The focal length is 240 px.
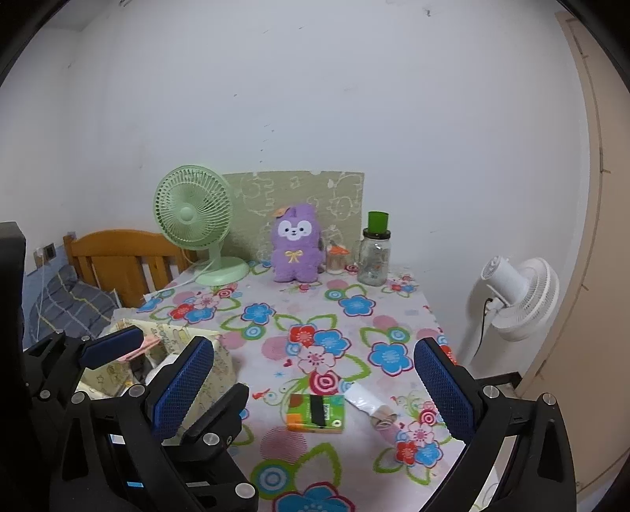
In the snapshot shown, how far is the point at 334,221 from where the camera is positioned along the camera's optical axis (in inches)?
28.18

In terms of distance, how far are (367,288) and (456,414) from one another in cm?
55.8

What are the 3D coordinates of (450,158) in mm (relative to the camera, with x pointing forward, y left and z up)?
(591, -416, 337)

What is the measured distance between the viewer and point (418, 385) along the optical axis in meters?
0.323

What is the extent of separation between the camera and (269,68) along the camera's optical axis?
1.735ft

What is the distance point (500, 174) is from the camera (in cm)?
57.8

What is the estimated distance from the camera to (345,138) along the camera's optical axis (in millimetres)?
610

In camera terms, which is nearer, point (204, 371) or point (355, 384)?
point (204, 371)

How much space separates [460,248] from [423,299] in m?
0.298

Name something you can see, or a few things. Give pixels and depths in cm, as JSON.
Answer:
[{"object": "green tissue pack", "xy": [315, 412], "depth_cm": 26.9}, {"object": "white wrapper", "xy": [364, 398], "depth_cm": 29.0}, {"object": "purple plush toy", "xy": [295, 250], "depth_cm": 62.7}, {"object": "cream fabric box", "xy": [221, 355], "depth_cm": 28.8}, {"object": "small beige roll", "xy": [384, 422], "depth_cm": 24.8}]

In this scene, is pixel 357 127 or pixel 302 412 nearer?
pixel 302 412

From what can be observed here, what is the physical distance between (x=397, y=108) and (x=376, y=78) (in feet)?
0.356

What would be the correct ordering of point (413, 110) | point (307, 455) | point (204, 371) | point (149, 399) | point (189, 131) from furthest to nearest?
point (189, 131), point (413, 110), point (307, 455), point (204, 371), point (149, 399)

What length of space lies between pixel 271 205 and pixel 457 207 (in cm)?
58.4

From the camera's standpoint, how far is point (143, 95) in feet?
1.815

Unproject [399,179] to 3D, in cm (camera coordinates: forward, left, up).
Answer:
(64.2, -25.2, 26.4)

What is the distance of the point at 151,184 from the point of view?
700mm

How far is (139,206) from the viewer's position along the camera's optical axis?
73.5 cm
